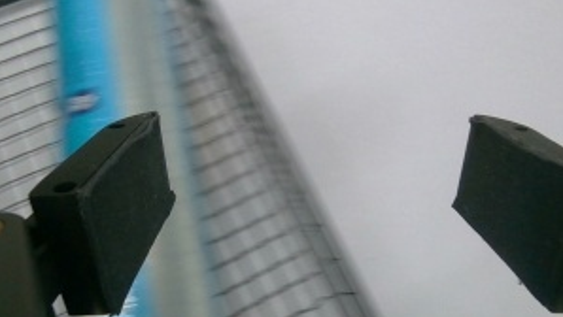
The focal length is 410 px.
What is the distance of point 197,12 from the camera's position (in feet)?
0.853

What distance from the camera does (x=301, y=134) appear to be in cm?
23.6

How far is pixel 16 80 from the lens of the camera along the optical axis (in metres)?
0.243

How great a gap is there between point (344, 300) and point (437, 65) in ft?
0.498

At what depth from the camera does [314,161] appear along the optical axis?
0.230 metres

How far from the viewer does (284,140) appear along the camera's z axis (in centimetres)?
23.4

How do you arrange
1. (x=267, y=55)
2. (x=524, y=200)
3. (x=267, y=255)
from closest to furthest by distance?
(x=524, y=200)
(x=267, y=255)
(x=267, y=55)

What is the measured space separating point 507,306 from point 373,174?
9.7 cm

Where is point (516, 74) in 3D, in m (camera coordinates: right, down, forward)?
(0.144, -0.052, 0.250)

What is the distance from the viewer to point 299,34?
26.0 cm

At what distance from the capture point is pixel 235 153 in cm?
23.1

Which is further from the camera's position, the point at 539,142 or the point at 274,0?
the point at 274,0

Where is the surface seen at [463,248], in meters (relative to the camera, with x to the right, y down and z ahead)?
(0.097, 0.048, 0.214)

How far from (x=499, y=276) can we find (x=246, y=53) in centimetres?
19.0

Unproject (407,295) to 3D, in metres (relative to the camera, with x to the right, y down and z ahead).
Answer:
(0.064, 0.070, 0.205)

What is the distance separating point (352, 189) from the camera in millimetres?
224

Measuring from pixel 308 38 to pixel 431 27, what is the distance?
79 mm

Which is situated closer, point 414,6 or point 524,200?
point 524,200

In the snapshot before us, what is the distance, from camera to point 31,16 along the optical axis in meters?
0.258

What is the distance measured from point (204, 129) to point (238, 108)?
0.023 meters

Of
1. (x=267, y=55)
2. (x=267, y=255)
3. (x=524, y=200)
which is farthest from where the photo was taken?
(x=267, y=55)

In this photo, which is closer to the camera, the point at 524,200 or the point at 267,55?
the point at 524,200
